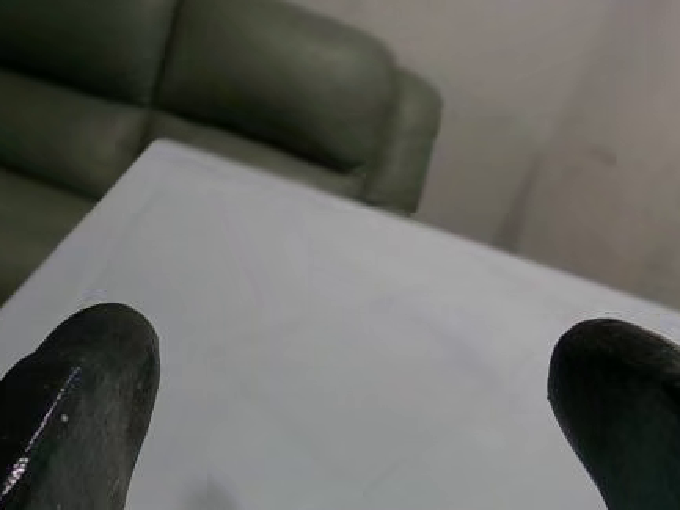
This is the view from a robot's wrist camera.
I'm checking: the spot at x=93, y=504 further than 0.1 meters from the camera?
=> no
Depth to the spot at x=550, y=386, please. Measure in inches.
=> 4.2 inches
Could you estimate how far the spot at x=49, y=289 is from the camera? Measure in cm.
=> 31.5 centimeters
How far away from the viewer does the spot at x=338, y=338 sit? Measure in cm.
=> 39.3 centimeters
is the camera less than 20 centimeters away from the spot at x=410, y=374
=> no
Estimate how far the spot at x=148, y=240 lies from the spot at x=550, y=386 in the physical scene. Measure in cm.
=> 36.4 centimeters
